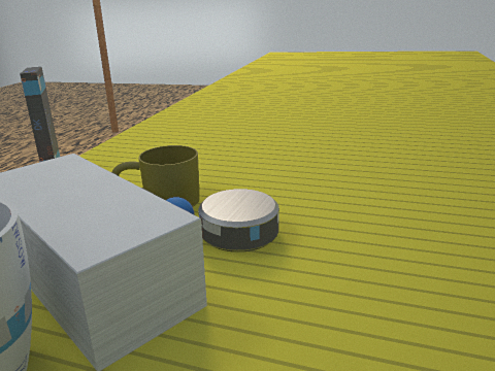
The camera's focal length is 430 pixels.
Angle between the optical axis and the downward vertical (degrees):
66
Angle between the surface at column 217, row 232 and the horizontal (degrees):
90
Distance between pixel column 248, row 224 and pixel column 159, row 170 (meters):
0.137
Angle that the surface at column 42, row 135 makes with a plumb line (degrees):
0
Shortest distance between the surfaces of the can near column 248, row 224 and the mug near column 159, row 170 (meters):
0.043
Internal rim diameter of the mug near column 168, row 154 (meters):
0.069
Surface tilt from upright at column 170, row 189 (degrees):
2
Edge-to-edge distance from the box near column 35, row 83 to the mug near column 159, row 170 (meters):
0.109
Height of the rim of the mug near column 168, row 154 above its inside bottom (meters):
0.058
